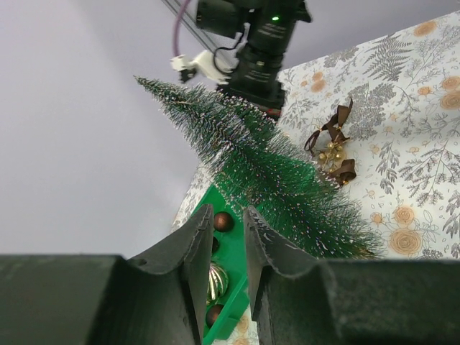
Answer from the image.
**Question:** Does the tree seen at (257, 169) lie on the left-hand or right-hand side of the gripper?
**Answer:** right

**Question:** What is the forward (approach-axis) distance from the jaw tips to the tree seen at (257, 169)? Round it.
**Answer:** 11 cm

